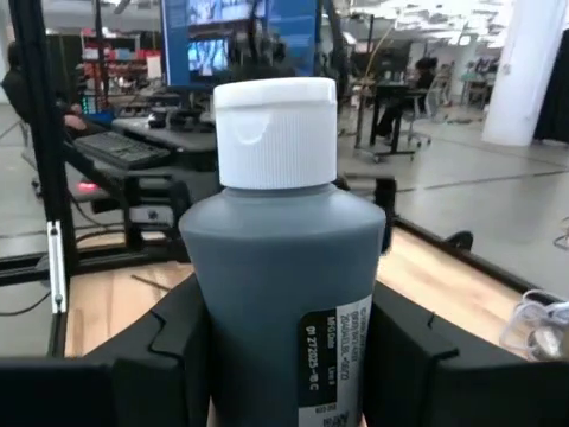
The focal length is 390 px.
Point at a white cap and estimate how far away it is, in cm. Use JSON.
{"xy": [275, 113], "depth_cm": 7.4}
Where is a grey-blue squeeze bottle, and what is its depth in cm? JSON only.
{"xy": [283, 235], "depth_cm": 7.2}
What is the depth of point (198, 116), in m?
1.307
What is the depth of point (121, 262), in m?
0.724
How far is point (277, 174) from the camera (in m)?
0.077
